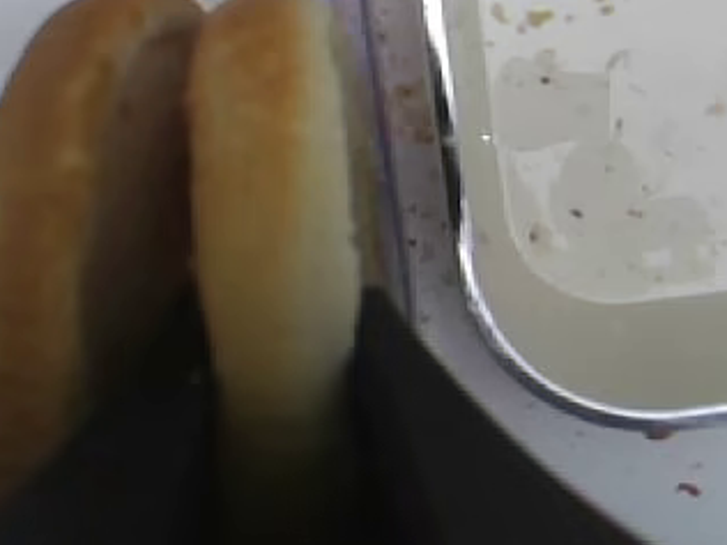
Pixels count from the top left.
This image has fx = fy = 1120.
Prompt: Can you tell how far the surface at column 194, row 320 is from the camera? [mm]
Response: The depth is 106 mm.

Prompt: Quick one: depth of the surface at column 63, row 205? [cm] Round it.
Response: Around 10 cm.

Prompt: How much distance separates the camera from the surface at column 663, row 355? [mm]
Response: Roughly 188 mm from the viewpoint.

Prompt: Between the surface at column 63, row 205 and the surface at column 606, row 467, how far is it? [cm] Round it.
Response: Looks like 13 cm.

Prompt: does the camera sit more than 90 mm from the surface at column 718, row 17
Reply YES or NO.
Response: YES

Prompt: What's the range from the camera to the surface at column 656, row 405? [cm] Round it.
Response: Its depth is about 18 cm.

